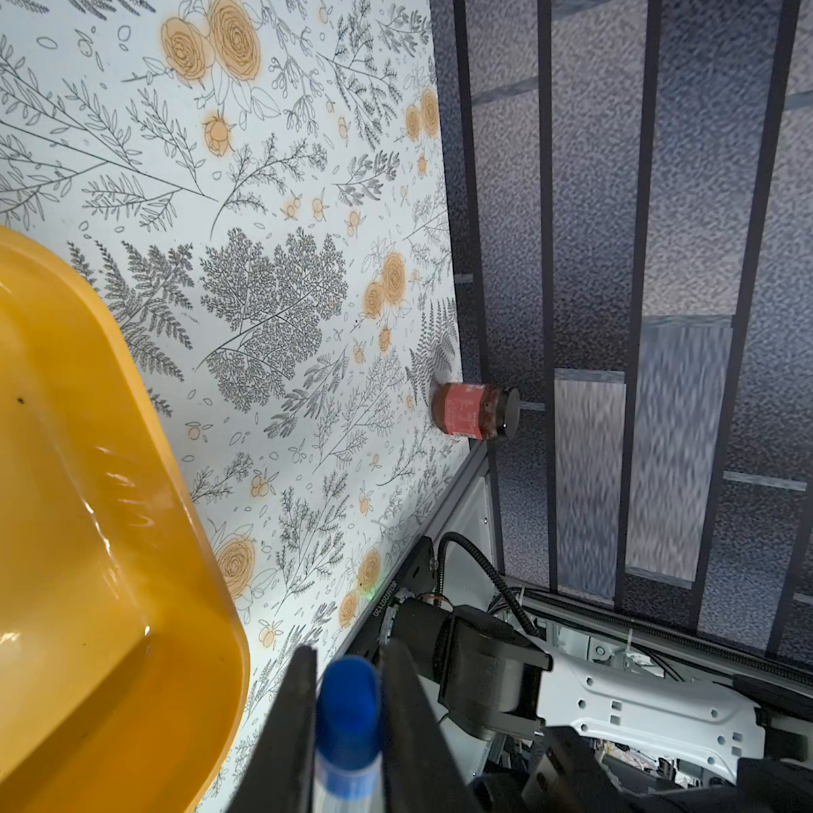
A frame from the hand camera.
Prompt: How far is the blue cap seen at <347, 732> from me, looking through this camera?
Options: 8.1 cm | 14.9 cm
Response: 8.1 cm

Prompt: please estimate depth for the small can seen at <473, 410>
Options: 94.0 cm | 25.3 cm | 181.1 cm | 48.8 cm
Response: 48.8 cm

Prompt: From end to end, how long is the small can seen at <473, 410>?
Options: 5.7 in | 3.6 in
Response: 3.6 in

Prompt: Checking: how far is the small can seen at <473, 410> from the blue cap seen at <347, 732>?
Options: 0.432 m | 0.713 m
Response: 0.432 m

